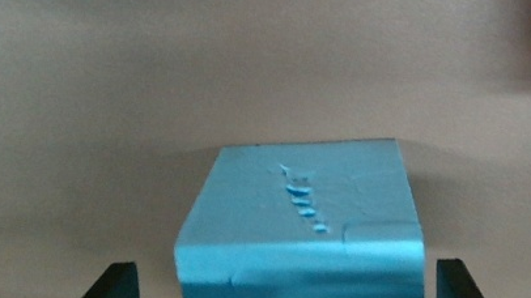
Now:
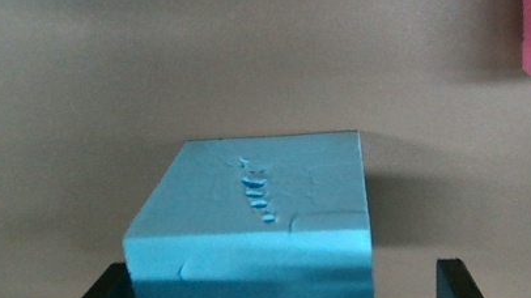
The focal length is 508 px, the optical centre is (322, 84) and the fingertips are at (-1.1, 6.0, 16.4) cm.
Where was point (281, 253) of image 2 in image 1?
[333, 262]
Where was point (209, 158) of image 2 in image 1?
[249, 165]
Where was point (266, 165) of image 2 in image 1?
[308, 172]
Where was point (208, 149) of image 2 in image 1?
[246, 155]
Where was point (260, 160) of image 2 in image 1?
[301, 167]
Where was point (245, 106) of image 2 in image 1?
[278, 111]
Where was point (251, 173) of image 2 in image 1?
[294, 180]
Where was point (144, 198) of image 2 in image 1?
[188, 204]
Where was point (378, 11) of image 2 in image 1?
[421, 19]
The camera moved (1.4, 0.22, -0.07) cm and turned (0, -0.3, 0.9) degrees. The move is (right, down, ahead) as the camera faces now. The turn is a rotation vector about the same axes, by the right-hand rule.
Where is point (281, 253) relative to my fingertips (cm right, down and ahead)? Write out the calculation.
In image 1: (333, 262)
Lens distortion: small
Without the rotation = (333, 262) rotated by (0, 0.3, -0.9) degrees = (338, 262)
Disparity in x = 338 - 281 = 57 px
Pixels from centre = 338 - 322 = 16 px
Depth = (focal length * move right - pixels from centre * move ahead) / disparity = (508 * 1.4 - 16 * (-0.07)) / 57 = (711.2 - (-1.12)) / 57 = 712.32 / 57 = 12.5 cm
Right of the camera = (x - centre x) * depth / focal length = (281 - 322) * 12.5 / 508 = -1.0 cm
Down from the camera = (y - centre y) * depth / focal length = (253 - 84) * 12.5 / 508 = 4.2 cm
From the fingertips = (right, down, depth) - fingertips = (-1.0, 4.2, 12.5) - (-1.1, 6.0, 16.4) = (0.1, -1.8, -3.9) cm
Is that point where the fingertips would close? no
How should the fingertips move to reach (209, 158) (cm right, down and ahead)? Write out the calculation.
In image 1: (249, 165)
Lens distortion: small
Without the rotation = (249, 165) rotated by (0, 0.3, -0.9) degrees = (253, 166)
Disparity in x = 253 - 209 = 44 px
Pixels from centre = 253 - 322 = -69 px
Depth = (focal length * move right - pixels from centre * move ahead) / disparity = (508 * 1.4 - (-69) * (-0.07)) / 44 = (711.2 - 4.83) / 44 = 706.37 / 44 = 16.1 cm
Right of the camera = (x - centre x) * depth / focal length = (209 - 322) * 16.1 / 508 = -3.6 cm
Down from the camera = (y - centre y) * depth / focal length = (158 - 84) * 16.1 / 508 = 2.3 cm
From the fingertips = (right, down, depth) - fingertips = (-3.6, 2.3, 16.1) - (-1.1, 6.0, 16.4) = (-2.5, -3.7, -0.3) cm
Is that point where the fingertips would close? no
